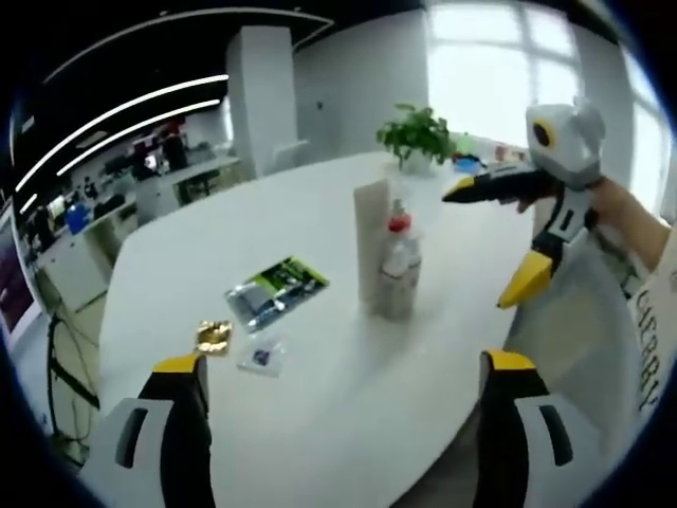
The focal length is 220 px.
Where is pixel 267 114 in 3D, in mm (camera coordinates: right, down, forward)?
(-997, -1801, 2402)

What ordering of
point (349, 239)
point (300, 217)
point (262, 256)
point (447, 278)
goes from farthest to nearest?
point (300, 217) → point (349, 239) → point (262, 256) → point (447, 278)

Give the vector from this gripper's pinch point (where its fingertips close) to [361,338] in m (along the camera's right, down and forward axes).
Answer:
(0.026, 0.065, 0.167)

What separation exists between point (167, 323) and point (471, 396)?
0.487 meters

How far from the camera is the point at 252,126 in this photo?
2338mm

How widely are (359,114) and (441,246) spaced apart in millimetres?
2850

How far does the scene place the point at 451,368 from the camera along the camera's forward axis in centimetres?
23.4

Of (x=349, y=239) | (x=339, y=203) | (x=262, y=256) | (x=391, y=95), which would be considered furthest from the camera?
(x=391, y=95)

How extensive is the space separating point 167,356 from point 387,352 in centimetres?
33.8

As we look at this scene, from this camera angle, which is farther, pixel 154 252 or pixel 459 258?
pixel 154 252

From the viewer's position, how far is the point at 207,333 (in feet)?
0.961

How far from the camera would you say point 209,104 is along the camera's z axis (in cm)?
345.7

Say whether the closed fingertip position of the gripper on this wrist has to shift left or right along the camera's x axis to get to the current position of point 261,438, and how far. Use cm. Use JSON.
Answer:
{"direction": "left", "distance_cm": 8.7}

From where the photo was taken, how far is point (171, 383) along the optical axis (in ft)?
0.187

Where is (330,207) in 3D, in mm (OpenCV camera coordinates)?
(-40, -138, 672)

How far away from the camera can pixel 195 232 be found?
60.7 centimetres

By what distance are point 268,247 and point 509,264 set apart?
0.547 metres

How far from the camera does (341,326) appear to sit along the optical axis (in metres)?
0.310

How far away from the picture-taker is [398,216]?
279 millimetres

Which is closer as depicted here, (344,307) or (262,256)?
(344,307)

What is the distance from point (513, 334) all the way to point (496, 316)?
45 millimetres

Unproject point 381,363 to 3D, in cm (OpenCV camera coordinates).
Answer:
(4.7, 13.7, 25.5)

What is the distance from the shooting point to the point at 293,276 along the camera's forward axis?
40.3 centimetres

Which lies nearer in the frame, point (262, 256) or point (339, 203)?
point (262, 256)

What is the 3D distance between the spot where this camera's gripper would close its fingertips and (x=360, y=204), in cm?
14.3

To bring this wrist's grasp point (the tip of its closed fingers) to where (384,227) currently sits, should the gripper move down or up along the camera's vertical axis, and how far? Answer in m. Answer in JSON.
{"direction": "up", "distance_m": 0.082}

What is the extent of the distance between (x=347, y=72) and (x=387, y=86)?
2.281 feet
